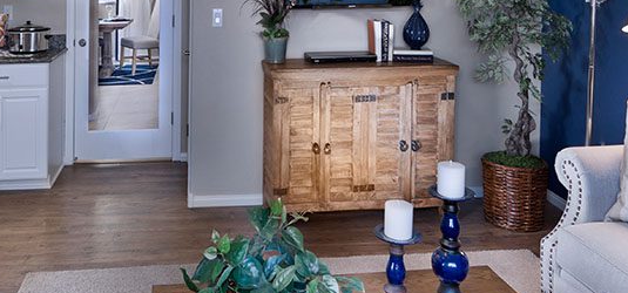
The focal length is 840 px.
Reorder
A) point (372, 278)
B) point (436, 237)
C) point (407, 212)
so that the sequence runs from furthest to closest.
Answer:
point (436, 237) > point (372, 278) > point (407, 212)

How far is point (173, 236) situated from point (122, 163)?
6.89ft

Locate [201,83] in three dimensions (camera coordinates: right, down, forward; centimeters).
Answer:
(-70, -39, 518)

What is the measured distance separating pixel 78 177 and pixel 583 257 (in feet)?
13.1

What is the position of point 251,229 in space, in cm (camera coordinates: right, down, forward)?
(-36, 47, 475)

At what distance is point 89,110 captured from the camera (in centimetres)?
651

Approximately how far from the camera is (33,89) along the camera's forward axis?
544 cm

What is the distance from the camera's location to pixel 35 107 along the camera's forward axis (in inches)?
215

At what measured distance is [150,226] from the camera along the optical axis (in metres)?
4.80

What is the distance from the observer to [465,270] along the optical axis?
2227mm

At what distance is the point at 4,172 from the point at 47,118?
463mm

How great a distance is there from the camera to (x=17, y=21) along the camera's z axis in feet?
19.9

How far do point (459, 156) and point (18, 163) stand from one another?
291cm

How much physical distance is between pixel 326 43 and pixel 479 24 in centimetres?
97

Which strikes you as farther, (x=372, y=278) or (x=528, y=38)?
(x=528, y=38)

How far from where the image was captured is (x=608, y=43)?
4721 millimetres

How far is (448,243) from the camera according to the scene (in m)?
2.21

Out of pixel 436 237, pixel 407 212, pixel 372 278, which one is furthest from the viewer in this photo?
pixel 436 237

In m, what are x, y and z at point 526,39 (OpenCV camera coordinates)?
(1.18, -0.60, 4.83)

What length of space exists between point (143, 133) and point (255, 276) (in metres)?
4.77

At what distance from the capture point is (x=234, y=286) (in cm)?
207

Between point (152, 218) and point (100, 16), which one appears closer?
point (152, 218)

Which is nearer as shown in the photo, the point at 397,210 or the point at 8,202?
the point at 397,210
